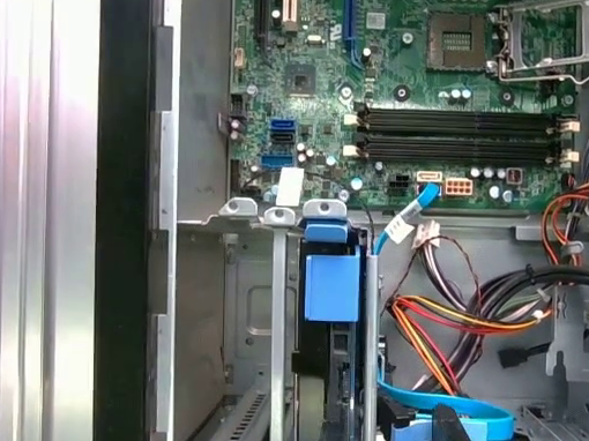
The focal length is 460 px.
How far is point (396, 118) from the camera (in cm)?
31.4
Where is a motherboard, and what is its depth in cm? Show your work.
Pixel: (378, 80)
Edge pixels: (230, 88), (576, 88)
Apparent size = 576 - 230 = 346 px
Real size: about 24.3 cm
Distance from the camera = focal length * real size / apparent size = 460 * 24.3 / 346 = 32.3 cm
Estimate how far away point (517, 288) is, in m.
0.287
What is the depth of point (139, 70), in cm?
16.3
